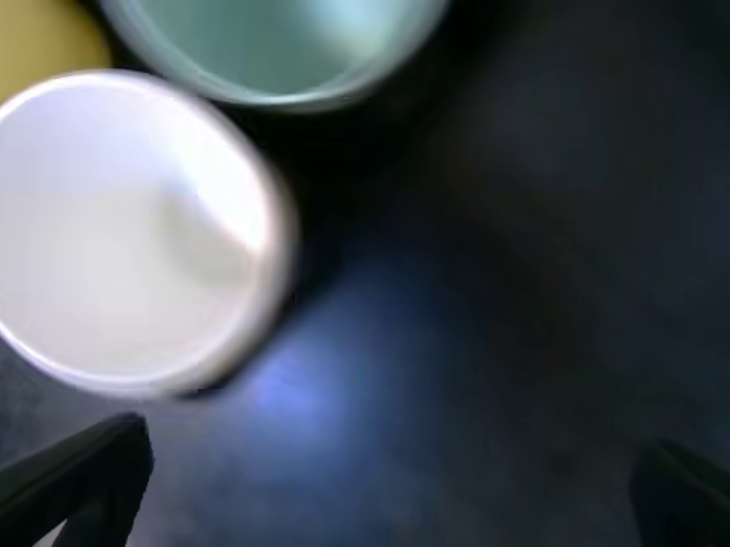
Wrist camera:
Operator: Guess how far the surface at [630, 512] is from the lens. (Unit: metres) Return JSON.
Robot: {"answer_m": 0.23}
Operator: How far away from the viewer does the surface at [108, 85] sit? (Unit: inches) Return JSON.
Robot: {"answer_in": 4}
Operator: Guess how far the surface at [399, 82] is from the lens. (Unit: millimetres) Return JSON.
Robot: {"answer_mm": 195}
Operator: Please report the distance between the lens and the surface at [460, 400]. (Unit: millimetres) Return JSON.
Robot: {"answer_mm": 218}
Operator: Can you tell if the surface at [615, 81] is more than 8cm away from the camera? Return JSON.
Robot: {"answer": true}
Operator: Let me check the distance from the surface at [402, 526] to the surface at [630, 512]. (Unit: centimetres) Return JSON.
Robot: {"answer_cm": 11}
